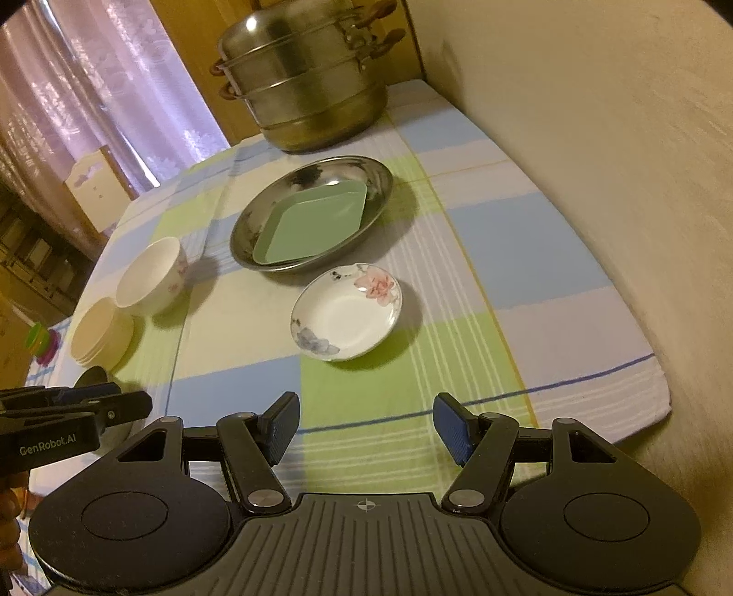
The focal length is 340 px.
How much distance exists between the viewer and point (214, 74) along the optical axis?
521 millimetres

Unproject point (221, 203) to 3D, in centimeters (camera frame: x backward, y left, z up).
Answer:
(-56.2, 26.1, 20.9)

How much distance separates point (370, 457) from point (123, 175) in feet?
5.595

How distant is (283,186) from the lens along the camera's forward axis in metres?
0.461

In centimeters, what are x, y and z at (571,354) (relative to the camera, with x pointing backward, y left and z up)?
(-23.5, -16.3, -2.8)

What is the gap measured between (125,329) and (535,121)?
0.599 m

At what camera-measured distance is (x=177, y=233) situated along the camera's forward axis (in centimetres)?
56.0

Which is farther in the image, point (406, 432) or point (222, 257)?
point (222, 257)

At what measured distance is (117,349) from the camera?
0.395m

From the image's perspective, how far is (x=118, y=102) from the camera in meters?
1.139

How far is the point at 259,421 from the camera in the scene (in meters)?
0.095

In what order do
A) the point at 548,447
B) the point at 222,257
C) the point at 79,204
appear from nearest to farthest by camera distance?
1. the point at 548,447
2. the point at 222,257
3. the point at 79,204

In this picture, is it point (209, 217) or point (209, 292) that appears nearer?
point (209, 292)

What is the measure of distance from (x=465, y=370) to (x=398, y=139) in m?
0.412

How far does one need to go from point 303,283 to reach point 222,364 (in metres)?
0.125

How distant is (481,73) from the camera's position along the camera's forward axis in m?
0.381

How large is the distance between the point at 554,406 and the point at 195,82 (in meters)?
0.896

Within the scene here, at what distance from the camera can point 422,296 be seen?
0.312 meters

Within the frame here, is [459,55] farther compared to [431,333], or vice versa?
[459,55]

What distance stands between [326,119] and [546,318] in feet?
1.517

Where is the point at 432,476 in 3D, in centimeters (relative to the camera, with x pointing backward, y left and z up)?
(-22.0, -4.7, -11.1)

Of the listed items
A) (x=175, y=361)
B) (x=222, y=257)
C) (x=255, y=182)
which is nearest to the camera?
(x=175, y=361)

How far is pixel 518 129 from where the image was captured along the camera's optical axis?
1.171ft
